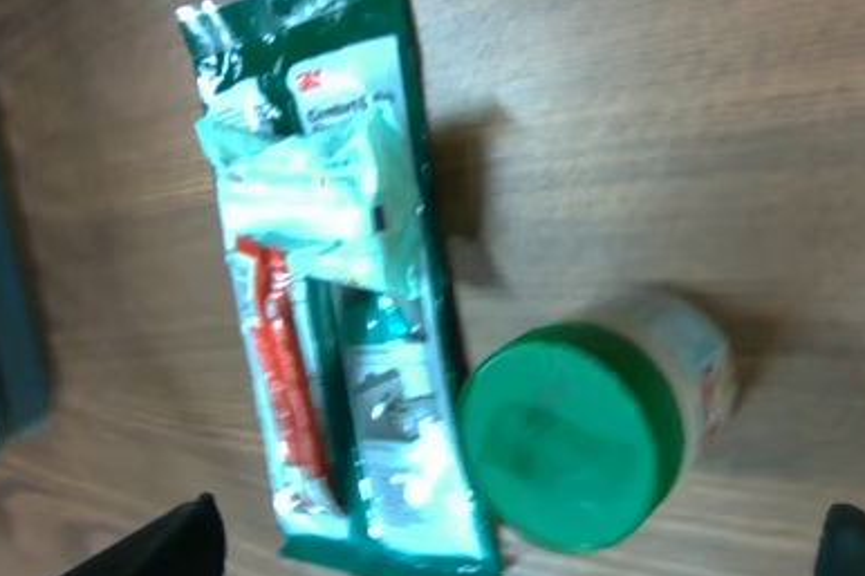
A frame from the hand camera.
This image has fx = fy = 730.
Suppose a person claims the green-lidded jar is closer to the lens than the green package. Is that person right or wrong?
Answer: right
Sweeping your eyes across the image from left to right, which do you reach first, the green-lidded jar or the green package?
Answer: the green package
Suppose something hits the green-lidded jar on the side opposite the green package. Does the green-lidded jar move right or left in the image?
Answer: left
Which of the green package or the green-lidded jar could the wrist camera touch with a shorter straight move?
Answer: the green-lidded jar
